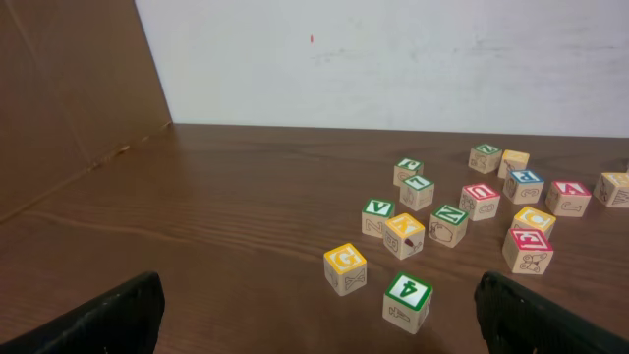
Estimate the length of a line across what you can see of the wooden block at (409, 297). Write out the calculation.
Actual span ≈ 4.1 cm
Edges: (396, 324), (418, 279)
Span in pixels = √((418 - 396)² + (324 - 279)²) = 50 px
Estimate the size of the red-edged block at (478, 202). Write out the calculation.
Actual span ≈ 4.5 cm
Edges: (475, 220), (483, 183)
Span in pixels = √((483 - 475)² + (220 - 183)²) = 38 px
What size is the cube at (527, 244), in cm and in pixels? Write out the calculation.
Actual span ≈ 4.1 cm
Edges: (527, 229), (527, 273)
Span in pixels = 273 - 229 = 44 px
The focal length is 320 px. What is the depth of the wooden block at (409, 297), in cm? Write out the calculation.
Distance from the camera = focal length · actual span / span in pixels = 320 · 4.1 / 50 = 26.2 cm
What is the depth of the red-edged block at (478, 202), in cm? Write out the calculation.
Distance from the camera = focal length · actual span / span in pixels = 320 · 4.5 / 38 = 37.9 cm
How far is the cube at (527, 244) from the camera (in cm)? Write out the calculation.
Distance from the camera = focal length · actual span / span in pixels = 320 · 4.1 / 44 = 29.8 cm
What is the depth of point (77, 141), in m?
0.53
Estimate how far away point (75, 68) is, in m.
0.52
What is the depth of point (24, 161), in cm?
46.2
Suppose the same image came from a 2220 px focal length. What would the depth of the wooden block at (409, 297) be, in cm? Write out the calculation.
Distance from the camera = focal length · actual span / span in pixels = 2220 · 4.1 / 50 = 182.0 cm
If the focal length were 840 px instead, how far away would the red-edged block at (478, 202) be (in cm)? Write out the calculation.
Distance from the camera = focal length · actual span / span in pixels = 840 · 4.5 / 38 = 99.5 cm
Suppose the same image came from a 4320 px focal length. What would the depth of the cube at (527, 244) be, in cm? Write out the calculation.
Distance from the camera = focal length · actual span / span in pixels = 4320 · 4.1 / 44 = 402.5 cm
